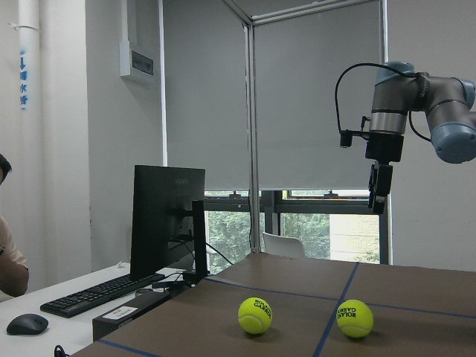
more distant: the ball at (x=255, y=312) or the monitor at (x=167, y=207):
monitor
the ball at (x=255, y=312) grasp width (centimeters):
7
